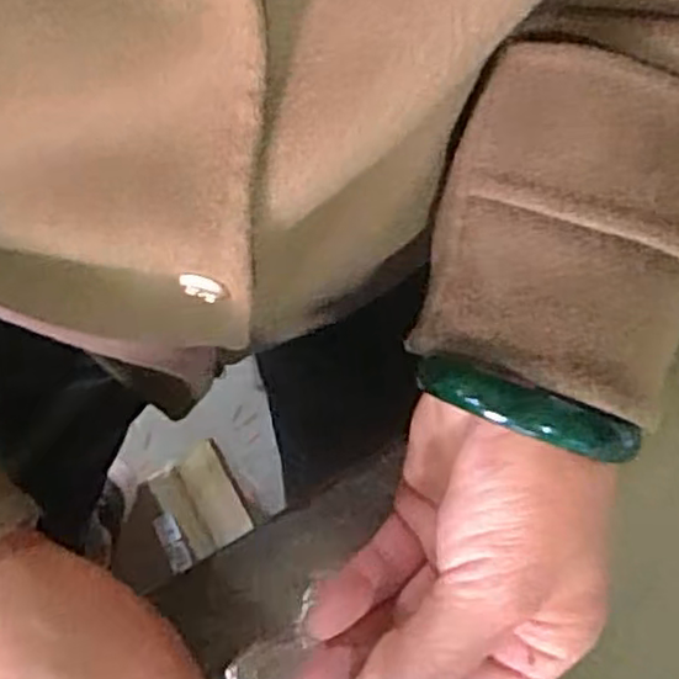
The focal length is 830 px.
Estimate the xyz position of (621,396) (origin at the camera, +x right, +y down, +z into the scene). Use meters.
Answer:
(0.078, 0.014, 0.234)

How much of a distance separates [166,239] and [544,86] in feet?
0.408

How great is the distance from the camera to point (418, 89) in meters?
0.199

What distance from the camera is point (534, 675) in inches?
10.37

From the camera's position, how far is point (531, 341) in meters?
0.242

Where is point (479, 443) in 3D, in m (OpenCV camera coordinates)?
(0.041, 0.029, 0.246)

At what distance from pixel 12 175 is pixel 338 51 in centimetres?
9.8

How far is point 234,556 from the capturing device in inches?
13.30

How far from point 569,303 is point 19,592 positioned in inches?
6.70

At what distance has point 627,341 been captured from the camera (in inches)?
9.40

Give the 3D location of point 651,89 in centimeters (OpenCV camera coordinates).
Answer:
(9.3, -7.5, 24.2)

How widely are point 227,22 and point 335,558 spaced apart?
0.686 feet

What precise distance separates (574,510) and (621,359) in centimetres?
4.4

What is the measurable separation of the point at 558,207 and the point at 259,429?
781 millimetres

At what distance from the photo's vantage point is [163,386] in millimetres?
443

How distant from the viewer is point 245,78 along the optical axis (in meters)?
0.207

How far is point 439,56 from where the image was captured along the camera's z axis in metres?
0.192

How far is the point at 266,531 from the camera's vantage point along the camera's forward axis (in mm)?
337
